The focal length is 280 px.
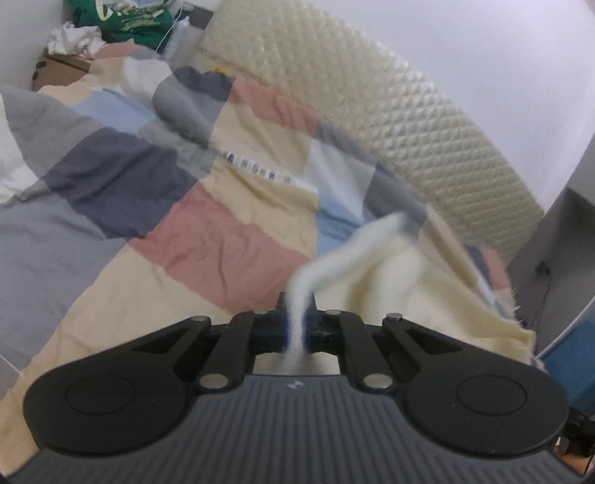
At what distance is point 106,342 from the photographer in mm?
175

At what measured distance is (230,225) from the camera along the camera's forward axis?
0.401 metres

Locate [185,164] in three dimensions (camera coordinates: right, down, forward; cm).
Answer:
(-17.9, -11.2, 41.1)

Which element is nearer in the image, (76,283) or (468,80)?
(76,283)

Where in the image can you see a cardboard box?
[55,70]

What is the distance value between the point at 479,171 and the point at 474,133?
167 millimetres

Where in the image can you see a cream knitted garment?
(402,275)

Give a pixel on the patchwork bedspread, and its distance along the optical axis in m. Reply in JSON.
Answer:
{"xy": [208, 238], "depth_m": 0.354}

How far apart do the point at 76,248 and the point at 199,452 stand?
26.8cm

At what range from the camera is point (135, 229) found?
11.03 inches

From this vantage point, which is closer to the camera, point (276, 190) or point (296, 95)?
point (276, 190)

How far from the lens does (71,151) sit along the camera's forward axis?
238mm

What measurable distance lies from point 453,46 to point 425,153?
0.526m

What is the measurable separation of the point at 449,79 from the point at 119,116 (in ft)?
3.852

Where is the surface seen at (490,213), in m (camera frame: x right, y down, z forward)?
(0.900, -0.100, 1.070)

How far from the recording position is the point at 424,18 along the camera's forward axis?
795 millimetres

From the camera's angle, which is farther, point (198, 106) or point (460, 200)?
point (460, 200)

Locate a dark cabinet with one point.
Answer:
(550, 256)

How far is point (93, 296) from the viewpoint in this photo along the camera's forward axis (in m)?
0.196

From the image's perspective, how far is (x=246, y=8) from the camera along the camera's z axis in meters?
0.745

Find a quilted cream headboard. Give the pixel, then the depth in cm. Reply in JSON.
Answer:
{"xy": [409, 123], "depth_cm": 93.4}

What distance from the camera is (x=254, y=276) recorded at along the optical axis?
35.0 centimetres
